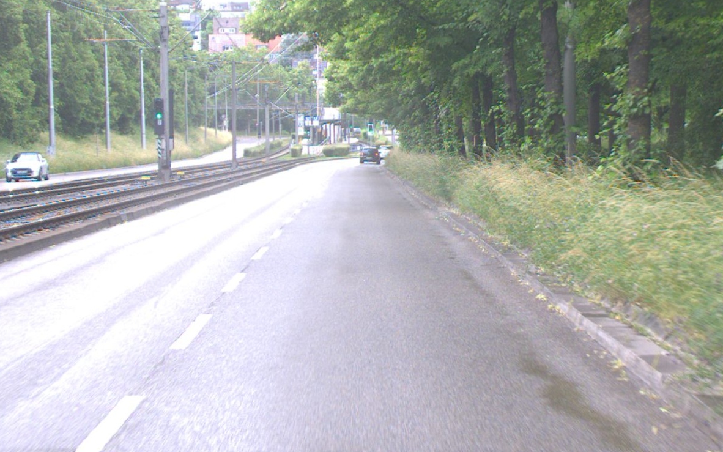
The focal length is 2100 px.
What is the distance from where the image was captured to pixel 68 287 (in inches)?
851

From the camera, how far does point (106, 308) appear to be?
1916 centimetres

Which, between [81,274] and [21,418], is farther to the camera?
[81,274]

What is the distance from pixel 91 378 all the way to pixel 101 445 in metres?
3.15

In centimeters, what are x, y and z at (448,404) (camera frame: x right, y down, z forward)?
(51, 104, 1235)

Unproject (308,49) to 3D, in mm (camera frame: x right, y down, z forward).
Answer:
(-1348, -4466, 53298)

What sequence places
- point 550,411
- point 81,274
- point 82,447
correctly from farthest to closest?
point 81,274, point 550,411, point 82,447

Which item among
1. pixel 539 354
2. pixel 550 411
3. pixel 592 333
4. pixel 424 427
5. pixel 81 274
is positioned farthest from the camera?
pixel 81 274

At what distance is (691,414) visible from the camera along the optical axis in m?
11.3

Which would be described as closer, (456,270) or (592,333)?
(592,333)

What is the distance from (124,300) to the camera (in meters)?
20.0

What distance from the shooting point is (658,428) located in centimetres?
1156

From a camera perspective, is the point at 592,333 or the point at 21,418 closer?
the point at 21,418

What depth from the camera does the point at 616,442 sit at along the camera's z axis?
1104cm

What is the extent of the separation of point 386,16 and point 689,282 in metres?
44.8

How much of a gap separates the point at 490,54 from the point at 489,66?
2.46 feet

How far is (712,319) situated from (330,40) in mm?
40947

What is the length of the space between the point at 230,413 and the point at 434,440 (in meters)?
1.49

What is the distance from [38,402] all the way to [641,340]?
15.8ft

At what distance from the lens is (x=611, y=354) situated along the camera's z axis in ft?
50.1

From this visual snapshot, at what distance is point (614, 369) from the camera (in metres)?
14.6

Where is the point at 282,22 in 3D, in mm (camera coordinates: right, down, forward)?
(-2007, -5098, 52809)

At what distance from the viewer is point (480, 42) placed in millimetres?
52772
